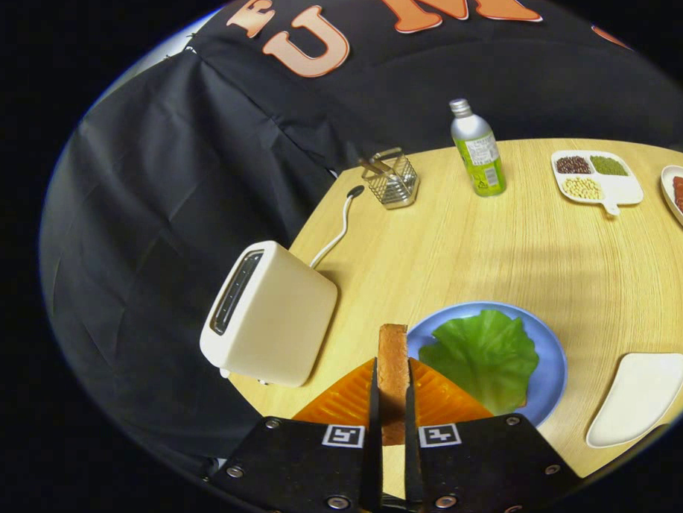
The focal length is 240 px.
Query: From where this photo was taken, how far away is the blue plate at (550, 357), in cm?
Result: Roughly 15.0 centimetres.
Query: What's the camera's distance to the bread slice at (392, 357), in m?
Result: 0.120 metres or so.
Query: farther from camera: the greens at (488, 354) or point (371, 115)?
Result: Point (371, 115).
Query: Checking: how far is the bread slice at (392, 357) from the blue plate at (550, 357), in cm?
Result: Looks like 17.9 centimetres.
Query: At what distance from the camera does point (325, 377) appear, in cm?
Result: It's roughly 33.4 centimetres from the lens.
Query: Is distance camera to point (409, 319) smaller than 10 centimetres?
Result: no
